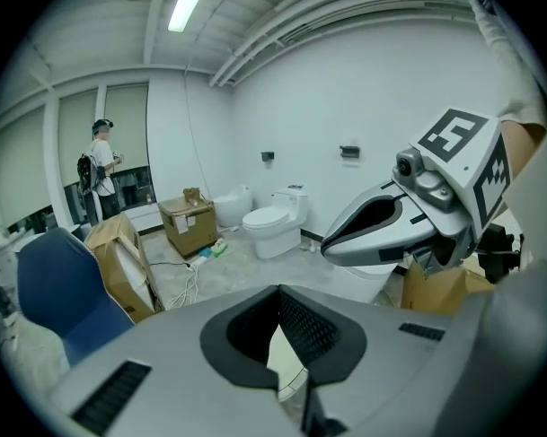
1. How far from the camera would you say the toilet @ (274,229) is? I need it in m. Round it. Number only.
1.3
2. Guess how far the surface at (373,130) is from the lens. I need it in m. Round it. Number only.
1.0
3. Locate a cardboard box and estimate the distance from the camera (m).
(190,223), 1.3 m
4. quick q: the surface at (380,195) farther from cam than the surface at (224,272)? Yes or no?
no
